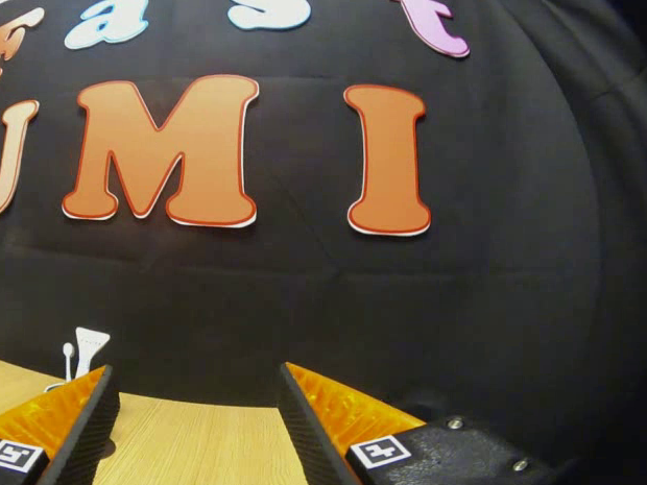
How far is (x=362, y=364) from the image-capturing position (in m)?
0.547

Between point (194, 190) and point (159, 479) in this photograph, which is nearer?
point (159, 479)

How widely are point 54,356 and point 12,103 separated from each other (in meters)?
0.662

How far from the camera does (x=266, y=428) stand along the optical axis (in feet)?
1.504

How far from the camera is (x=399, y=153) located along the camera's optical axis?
0.534m

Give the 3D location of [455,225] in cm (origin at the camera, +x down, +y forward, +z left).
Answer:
(-2.8, 55.2, -23.5)

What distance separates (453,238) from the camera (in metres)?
0.553

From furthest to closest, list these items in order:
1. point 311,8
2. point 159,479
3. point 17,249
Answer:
point 311,8 > point 17,249 > point 159,479

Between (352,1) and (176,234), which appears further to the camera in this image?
(352,1)

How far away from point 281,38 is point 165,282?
0.553m

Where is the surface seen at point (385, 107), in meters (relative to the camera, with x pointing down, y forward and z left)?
(-0.252, 0.535, -0.125)

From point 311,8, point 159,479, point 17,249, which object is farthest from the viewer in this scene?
point 311,8

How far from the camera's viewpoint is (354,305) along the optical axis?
536mm

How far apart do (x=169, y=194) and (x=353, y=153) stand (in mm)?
307

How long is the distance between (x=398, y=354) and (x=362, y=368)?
0.221 feet

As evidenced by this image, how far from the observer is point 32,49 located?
17.90 inches

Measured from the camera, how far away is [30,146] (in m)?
0.448

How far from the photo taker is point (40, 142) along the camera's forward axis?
452 millimetres

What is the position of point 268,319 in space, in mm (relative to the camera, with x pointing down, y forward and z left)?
(139, 516, 81)

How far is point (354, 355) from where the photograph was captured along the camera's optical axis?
543 millimetres

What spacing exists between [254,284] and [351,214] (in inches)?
7.64

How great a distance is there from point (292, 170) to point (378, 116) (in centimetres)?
18.7

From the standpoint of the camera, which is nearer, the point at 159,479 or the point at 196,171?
the point at 159,479
